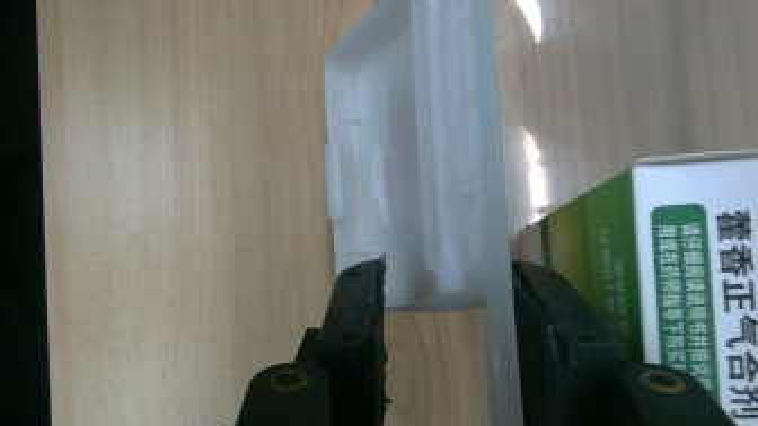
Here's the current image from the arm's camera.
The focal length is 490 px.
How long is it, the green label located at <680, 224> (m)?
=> Approximately 0.027m.
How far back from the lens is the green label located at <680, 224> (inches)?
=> Approximately 3.1in.
